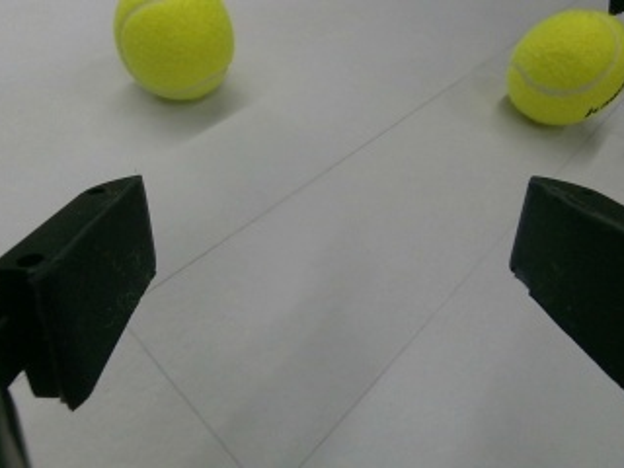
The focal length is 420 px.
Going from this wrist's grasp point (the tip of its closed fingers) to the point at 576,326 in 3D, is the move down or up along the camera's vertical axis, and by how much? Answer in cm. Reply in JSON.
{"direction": "down", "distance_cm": 2.2}

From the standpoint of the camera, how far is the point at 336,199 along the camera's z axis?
0.22 m

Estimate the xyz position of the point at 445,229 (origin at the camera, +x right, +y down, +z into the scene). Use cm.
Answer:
(6.8, -0.3, 21.8)

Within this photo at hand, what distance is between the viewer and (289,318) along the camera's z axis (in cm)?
17.7

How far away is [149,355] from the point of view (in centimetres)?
16.0

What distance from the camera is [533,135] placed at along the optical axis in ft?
0.91

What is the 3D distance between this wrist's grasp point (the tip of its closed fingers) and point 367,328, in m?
0.09

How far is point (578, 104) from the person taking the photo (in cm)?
24.7

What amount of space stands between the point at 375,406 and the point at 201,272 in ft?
0.30

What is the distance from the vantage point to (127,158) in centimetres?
22.5

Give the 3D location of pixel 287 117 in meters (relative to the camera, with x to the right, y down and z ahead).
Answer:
(-0.015, -0.071, 0.260)

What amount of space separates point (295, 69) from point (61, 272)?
25.9 centimetres

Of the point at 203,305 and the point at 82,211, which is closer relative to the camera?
the point at 82,211

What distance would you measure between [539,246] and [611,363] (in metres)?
0.03

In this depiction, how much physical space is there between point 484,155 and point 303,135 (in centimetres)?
11.1

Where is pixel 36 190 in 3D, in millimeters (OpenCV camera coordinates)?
(-136, -22, 205)

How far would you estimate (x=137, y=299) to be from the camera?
9.0 cm

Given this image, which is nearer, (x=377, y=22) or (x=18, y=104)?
(x=18, y=104)

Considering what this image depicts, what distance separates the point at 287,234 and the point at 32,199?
124 millimetres

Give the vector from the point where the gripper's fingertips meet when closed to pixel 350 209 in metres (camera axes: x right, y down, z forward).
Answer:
(0.016, -0.008, 0.111)

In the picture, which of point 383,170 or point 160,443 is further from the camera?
point 383,170

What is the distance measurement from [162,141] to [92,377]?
185 mm

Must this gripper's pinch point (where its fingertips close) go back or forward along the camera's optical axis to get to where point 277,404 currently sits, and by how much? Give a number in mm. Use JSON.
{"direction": "forward", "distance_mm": 47}

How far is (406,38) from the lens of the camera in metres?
0.34

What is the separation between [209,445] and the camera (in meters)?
0.14

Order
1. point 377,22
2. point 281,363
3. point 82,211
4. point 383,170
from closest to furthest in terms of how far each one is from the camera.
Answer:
1. point 82,211
2. point 281,363
3. point 383,170
4. point 377,22

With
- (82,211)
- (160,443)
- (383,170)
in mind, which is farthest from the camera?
(383,170)
